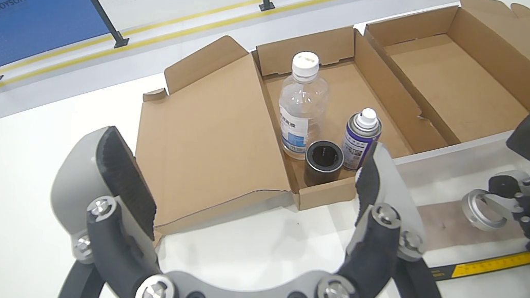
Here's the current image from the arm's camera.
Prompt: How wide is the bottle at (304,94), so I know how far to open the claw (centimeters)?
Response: About 6.1 cm.

